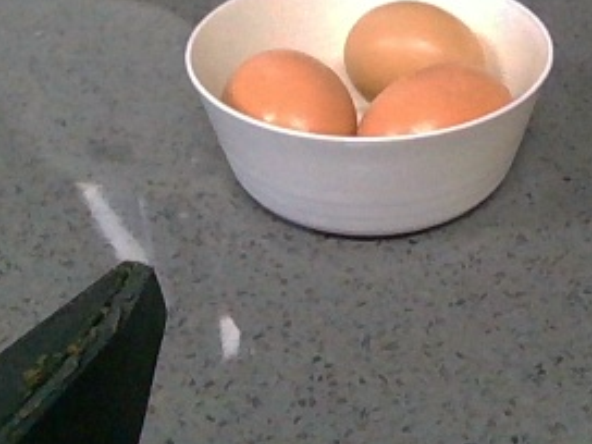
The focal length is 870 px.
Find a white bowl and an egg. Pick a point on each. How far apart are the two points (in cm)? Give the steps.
White bowl: at (336, 183), depth ≈ 25.1 cm
Egg: at (279, 85), depth ≈ 27.3 cm
Difference across the image ≈ 3.5 cm
Depth difference = 27.3 − 25.1 = 2.2 cm
Distance = √(difference across the image² + depth difference²) = √(3.5² + 2.2²) = 4.1 cm
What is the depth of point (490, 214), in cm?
28.6
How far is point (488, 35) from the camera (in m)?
0.322
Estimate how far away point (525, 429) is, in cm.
21.2
